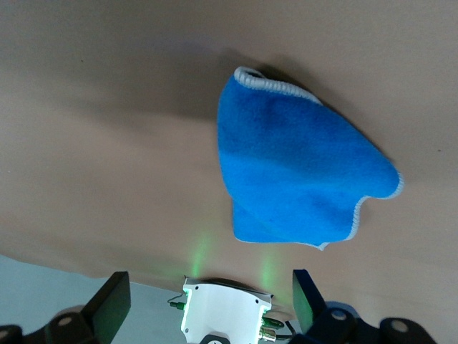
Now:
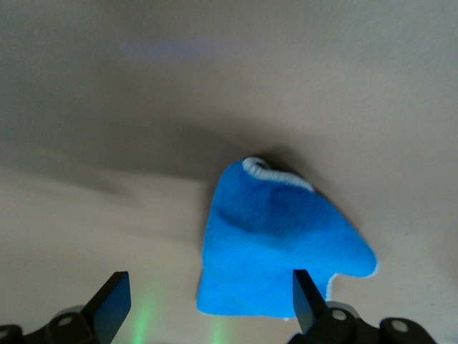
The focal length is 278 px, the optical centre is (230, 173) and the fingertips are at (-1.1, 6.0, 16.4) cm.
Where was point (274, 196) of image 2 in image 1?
[271, 106]
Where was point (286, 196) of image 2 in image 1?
[284, 105]
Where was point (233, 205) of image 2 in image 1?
[231, 118]
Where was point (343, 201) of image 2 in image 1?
[360, 117]
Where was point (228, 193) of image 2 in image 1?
[226, 106]
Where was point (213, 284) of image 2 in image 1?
[242, 211]
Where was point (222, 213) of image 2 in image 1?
[225, 128]
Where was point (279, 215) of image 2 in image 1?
[277, 127]
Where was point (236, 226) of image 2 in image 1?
[238, 140]
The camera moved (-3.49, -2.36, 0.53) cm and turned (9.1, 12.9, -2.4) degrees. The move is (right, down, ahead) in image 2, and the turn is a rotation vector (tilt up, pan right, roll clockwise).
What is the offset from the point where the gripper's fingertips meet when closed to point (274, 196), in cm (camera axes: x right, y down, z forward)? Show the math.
Same point in image 1: (271, 106)
Lens distortion: small
Corrected for the turn = (271, 106) rotated by (-9.1, -12.9, 2.4) degrees = (209, 152)
Shift in x = 209 - 274 = -65 px
Pixels from centre = 209 - 230 = -21 px
Depth = (focal length * move right - pixels from centre * move ahead) / shift = (278 * (-3.49) - (-21) * 0.53) / (-65) = (-970.22 - (-11.13)) / (-65) = -959.09 / (-65) = 14.8 cm
Right of the camera = (x - centre x) * depth / focal length = (274 - 230) * 14.8 / 278 = 2.3 cm
Down from the camera = (y - centre y) * depth / focal length = (196 - 173) * 14.8 / 278 = 1.2 cm
Offset = (right, down, depth) - fingertips = (2.3, 1.2, 14.8) - (-1.1, 6.0, 16.4) = (3.4, -4.8, -1.6) cm
Between the fingers? no
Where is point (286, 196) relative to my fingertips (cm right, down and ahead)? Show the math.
Same point in image 1: (284, 105)
Lens distortion: small
Corrected for the turn = (284, 105) rotated by (-9.1, -12.9, 2.4) degrees = (222, 152)
Shift in x = 222 - 286 = -64 px
Pixels from centre = 222 - 230 = -8 px
Depth = (focal length * move right - pixels from centre * move ahead) / shift = (278 * (-3.49) - (-8) * 0.53) / (-64) = (-970.22 - (-4.24)) / (-64) = -965.98 / (-64) = 15.1 cm
Right of the camera = (x - centre x) * depth / focal length = (286 - 230) * 15.1 / 278 = 3.0 cm
Down from the camera = (y - centre y) * depth / focal length = (196 - 173) * 15.1 / 278 = 1.2 cm
Offset = (right, down, depth) - fingertips = (3.0, 1.2, 15.1) - (-1.1, 6.0, 16.4) = (4.1, -4.8, -1.3) cm
Between the fingers? no
